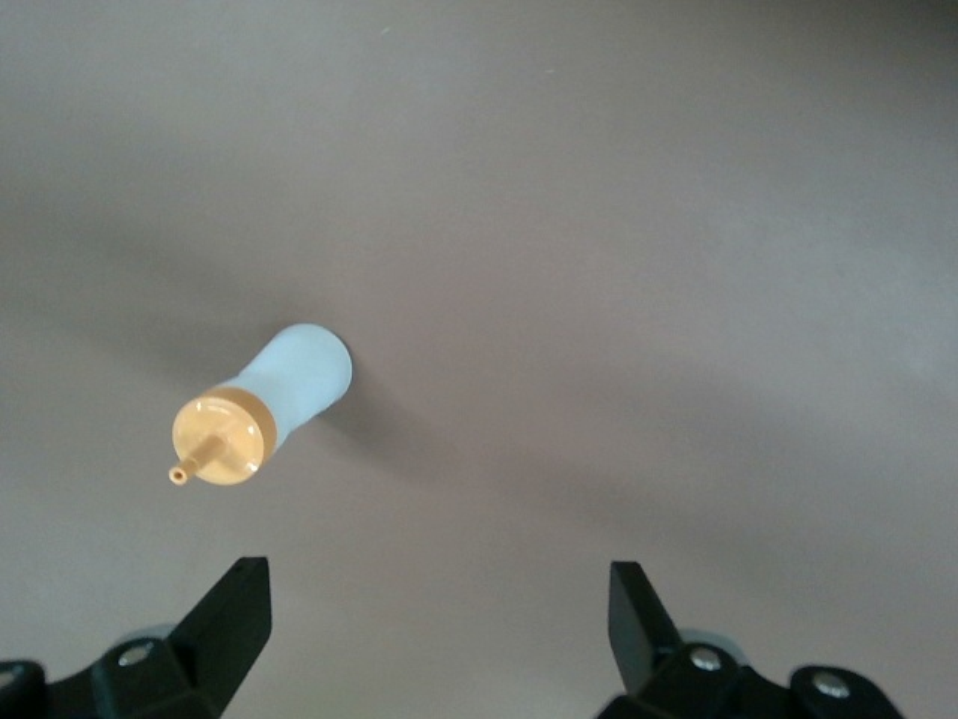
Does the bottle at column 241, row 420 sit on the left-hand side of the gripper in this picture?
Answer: Yep.
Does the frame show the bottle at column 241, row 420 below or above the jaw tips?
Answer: Above.
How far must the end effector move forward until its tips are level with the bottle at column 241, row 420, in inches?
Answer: Approx. 6 inches.
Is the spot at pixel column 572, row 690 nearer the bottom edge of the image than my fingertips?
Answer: Yep.
